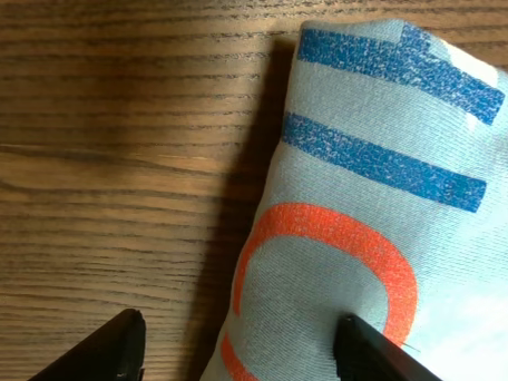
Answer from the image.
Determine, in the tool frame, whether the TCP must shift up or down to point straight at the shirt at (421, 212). up
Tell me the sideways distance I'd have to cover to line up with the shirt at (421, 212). right 5 centimeters
